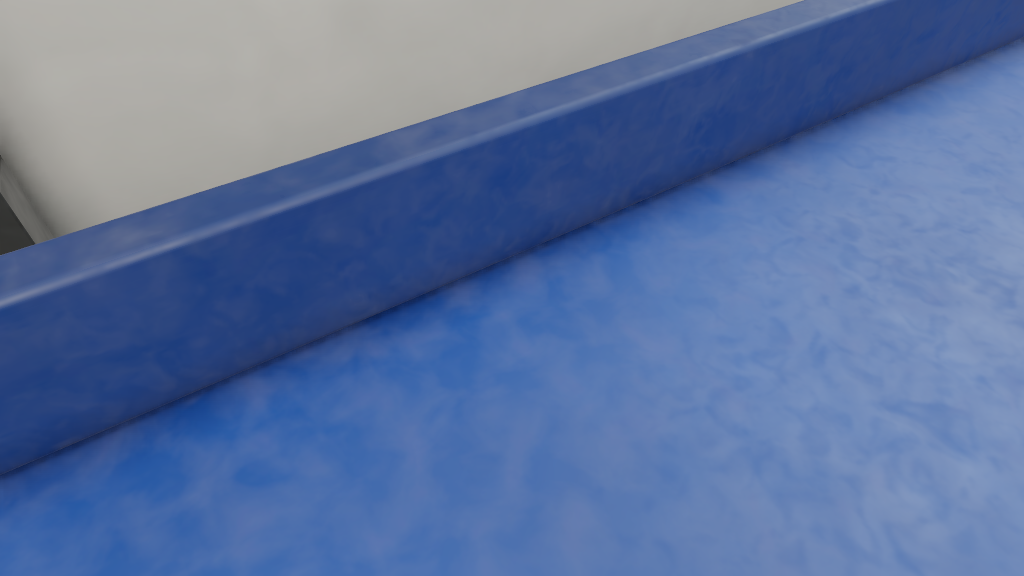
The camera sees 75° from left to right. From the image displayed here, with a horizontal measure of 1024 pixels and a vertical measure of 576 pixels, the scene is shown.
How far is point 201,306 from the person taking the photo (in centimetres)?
48.1

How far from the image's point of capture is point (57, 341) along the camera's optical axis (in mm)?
436

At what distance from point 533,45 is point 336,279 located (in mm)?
1109

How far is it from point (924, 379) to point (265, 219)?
0.537 meters

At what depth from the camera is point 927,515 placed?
0.470 m

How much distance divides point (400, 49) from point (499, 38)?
0.233 metres

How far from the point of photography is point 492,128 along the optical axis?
0.535 metres

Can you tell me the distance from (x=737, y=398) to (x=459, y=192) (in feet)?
0.924

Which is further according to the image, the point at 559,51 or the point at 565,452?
the point at 559,51

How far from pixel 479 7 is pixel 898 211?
0.942 m

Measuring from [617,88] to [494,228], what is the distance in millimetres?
163

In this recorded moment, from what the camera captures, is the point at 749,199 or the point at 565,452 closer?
the point at 565,452

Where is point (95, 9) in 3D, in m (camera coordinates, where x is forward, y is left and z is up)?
(0.999, 0.626, 0.418)

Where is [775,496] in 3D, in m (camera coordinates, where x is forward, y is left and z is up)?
(0.479, -0.190, -0.150)

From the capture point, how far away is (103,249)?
0.431 meters

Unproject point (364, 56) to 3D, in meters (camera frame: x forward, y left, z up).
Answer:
(1.283, 0.285, 0.447)

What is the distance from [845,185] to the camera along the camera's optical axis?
0.734 meters

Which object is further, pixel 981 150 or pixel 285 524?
pixel 981 150

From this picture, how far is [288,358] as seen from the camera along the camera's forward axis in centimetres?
55.9

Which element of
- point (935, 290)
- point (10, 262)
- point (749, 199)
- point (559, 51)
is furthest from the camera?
point (559, 51)

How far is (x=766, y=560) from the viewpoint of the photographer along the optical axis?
1.465 feet

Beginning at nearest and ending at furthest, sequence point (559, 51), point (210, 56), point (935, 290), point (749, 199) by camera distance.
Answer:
1. point (935, 290)
2. point (749, 199)
3. point (210, 56)
4. point (559, 51)

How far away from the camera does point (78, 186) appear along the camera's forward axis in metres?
1.145
